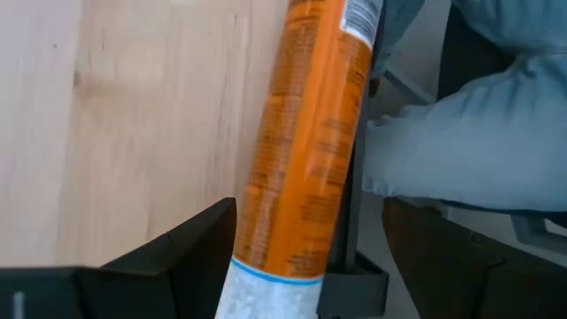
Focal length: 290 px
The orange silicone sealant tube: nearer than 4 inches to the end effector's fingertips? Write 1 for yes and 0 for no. 1
